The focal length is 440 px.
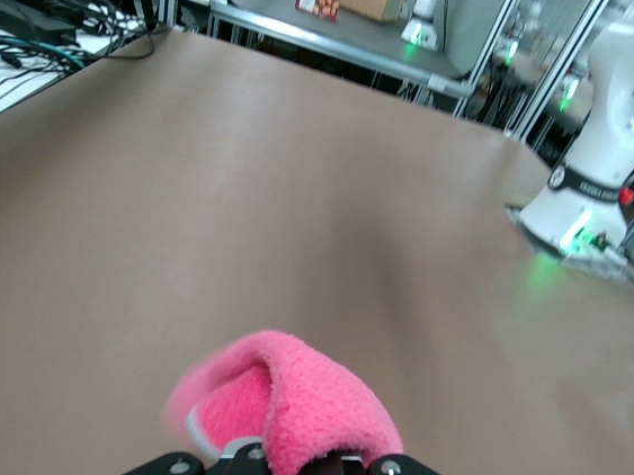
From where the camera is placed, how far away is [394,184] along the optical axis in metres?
0.898

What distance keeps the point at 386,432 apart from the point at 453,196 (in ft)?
2.824

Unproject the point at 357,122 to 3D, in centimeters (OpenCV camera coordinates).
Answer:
(10.6, -29.8, 114.1)

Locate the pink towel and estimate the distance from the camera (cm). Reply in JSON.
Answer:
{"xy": [298, 414], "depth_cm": 12.2}

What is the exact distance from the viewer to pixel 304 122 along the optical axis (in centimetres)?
102.6

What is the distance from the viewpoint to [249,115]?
96.0cm

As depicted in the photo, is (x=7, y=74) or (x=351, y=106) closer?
(x=7, y=74)

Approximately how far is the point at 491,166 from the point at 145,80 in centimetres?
88.6

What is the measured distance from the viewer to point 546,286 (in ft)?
2.402

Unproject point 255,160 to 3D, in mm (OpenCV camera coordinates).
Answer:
(-112, -139, 800)

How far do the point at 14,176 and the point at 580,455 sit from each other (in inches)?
29.80

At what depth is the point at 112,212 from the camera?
566 millimetres

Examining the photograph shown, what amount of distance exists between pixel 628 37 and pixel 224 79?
0.843 m

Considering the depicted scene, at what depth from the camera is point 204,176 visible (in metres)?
0.706

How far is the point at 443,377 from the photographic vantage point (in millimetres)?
495

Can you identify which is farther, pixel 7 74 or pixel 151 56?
pixel 151 56

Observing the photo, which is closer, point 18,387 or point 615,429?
point 18,387

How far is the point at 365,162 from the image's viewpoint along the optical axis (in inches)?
37.06
